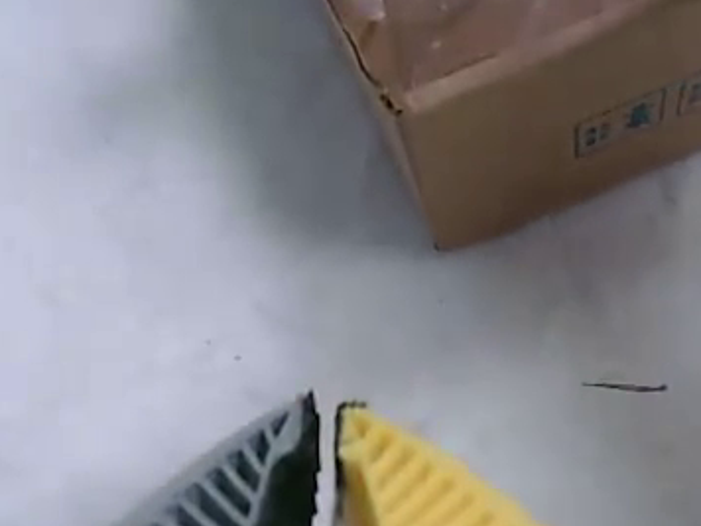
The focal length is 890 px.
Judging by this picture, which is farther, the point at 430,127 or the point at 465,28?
the point at 465,28

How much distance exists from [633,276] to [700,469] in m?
0.04

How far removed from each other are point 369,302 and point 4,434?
84 millimetres

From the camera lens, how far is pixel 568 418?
0.17 metres

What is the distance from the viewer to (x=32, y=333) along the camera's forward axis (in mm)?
207

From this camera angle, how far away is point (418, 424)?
177 mm

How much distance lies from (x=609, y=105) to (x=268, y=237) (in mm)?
83

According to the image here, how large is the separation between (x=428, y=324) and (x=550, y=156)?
0.04 m

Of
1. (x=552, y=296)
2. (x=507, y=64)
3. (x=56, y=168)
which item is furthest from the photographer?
(x=56, y=168)

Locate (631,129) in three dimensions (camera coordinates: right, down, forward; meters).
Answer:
(0.056, -0.027, 0.176)

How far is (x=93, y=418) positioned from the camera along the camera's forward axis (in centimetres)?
19.2

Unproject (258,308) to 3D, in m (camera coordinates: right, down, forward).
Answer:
(-0.020, 0.010, 0.198)

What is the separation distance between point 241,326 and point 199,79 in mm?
76

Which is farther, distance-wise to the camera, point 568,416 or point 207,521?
point 568,416

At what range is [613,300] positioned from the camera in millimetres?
181

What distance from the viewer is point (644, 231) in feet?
0.61

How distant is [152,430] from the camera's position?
18.8 cm

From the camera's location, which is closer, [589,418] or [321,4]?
[589,418]

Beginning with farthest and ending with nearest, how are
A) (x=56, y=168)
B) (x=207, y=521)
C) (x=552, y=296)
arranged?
(x=56, y=168) > (x=552, y=296) > (x=207, y=521)

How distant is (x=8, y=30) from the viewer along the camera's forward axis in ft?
0.86

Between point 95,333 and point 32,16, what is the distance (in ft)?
0.36

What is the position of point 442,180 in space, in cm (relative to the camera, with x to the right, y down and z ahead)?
(1.8, -1.6, 17.0)

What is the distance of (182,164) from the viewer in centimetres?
22.3
